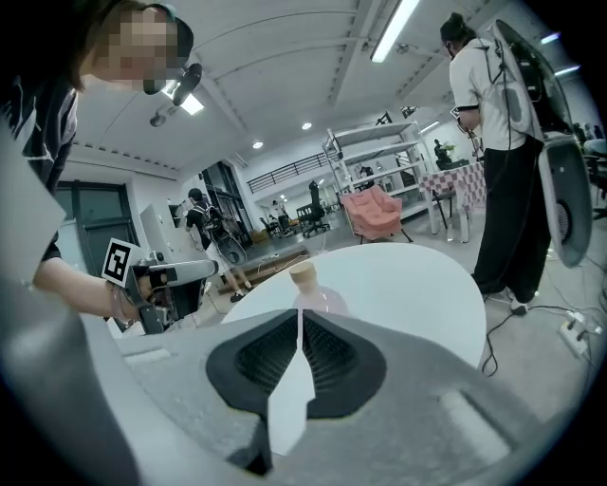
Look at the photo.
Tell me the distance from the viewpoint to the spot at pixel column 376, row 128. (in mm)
2017 mm.
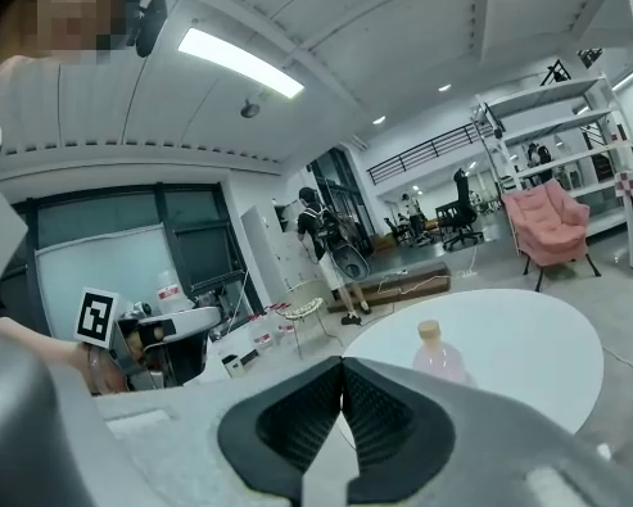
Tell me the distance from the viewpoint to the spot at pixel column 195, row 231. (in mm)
2623 mm.
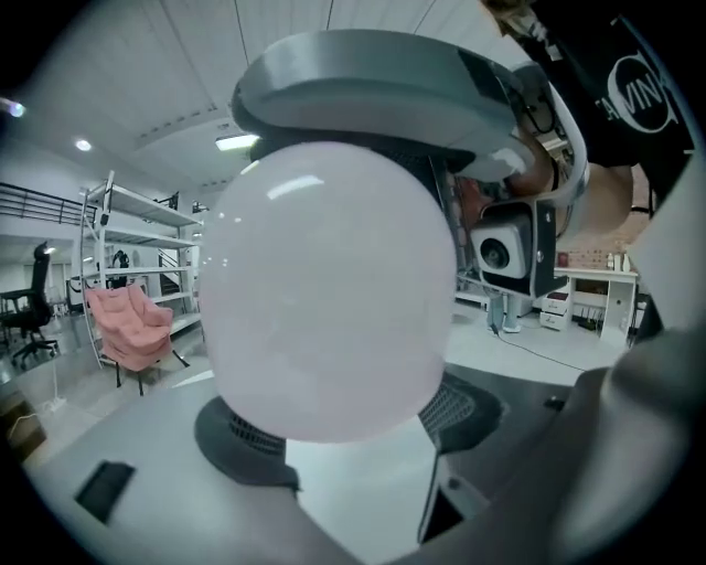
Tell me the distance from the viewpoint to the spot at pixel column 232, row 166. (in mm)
2319 mm.
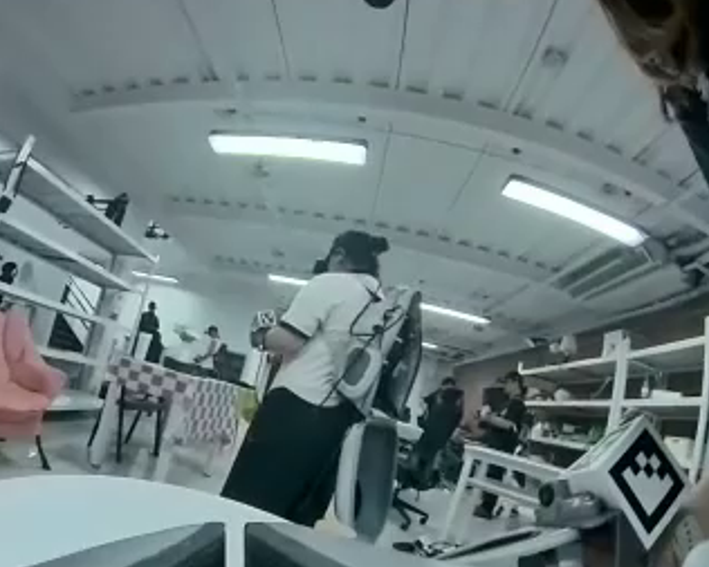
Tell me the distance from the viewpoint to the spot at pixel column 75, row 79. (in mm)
2101 mm.
